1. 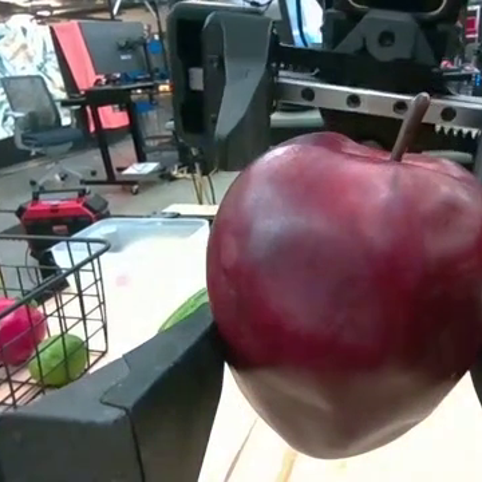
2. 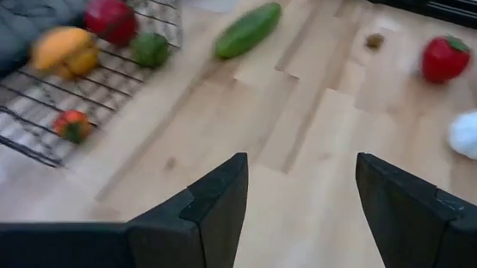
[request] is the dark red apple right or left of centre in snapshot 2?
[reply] Left
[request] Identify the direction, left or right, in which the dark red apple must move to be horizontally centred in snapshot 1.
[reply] Left
